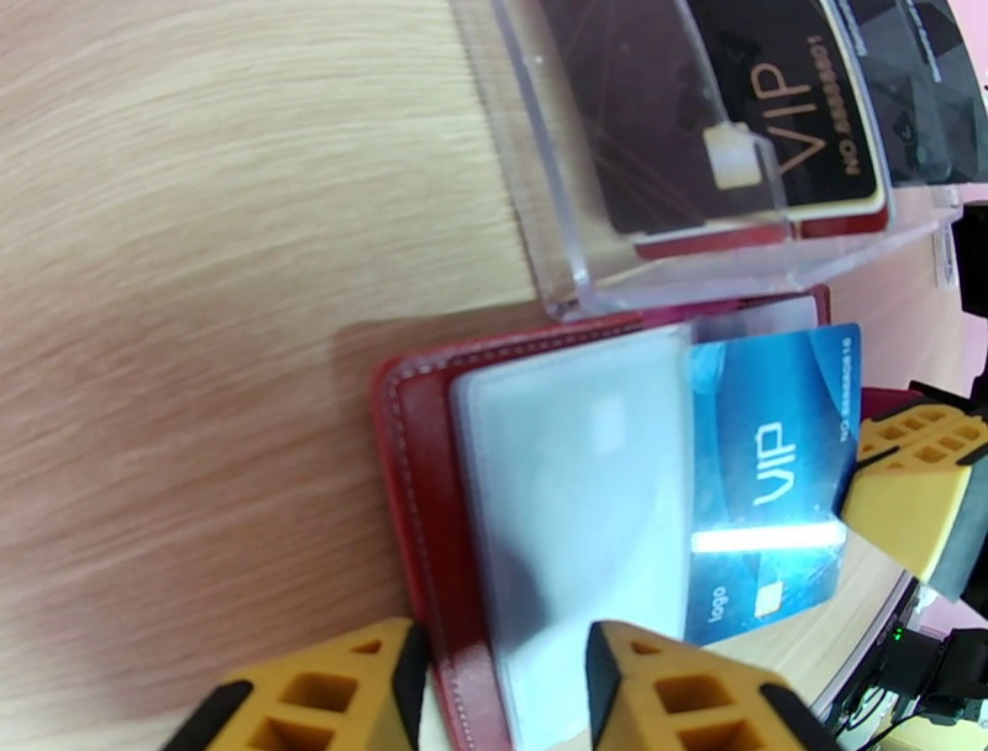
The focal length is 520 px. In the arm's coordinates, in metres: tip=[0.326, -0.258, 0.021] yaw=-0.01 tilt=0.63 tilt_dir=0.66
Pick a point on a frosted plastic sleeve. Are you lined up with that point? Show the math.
Frosted plastic sleeve: pixel (567, 518)
Spot straight below the gripper: (504, 633)
Offset right in the picture ≈ 0.013 m
Offset up in the picture ≈ 0.023 m
Picture right, in the arm's axes = (cos(yaw), sin(yaw)) = (cos(-0.01), sin(-0.01)) = (1.000, -0.010)
Picture up, in the arm's axes = (-sin(yaw), cos(yaw)) = (0.010, 1.000)
Move = offset right × picture right + offset up × picture up = 0.013 × (1.000, -0.010) + 0.023 × (0.010, 1.000) = (0.013, 0.023) m
Goal = tip + move = (0.326, -0.258) + (0.013, 0.023) = (0.339, -0.235) m
Distance to move = √(0.013² + 0.023²) = 0.026 m
Lined up (within 0.02 m)? 0.026 ≥ 0.02, so no
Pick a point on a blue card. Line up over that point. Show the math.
Blue card: pixel (773, 483)
Spot straight below the gripper: (504, 633)
Offset right in the picture ≈ 0.070 m
Offset up in the picture ≈ 0.022 m
Picture right, in the arm's axes = (cos(yaw), sin(yaw)) = (cos(-0.01), sin(-0.01)) = (1.000, -0.010)
Picture up, in the arm's axes = (-sin(yaw), cos(yaw)) = (0.010, 1.000)
Move = offset right × picture right + offset up × picture up = 0.070 × (1.000, -0.010) + 0.022 × (0.010, 1.000) = (0.070, 0.021) m
Goal = tip + move = (0.326, -0.258) + (0.070, 0.021) = (0.396, -0.237) m
Distance to move = √(0.070² + 0.021²) = 0.073 m
Already lined up (within 0.02 m)? 0.073 ≥ 0.02, so no
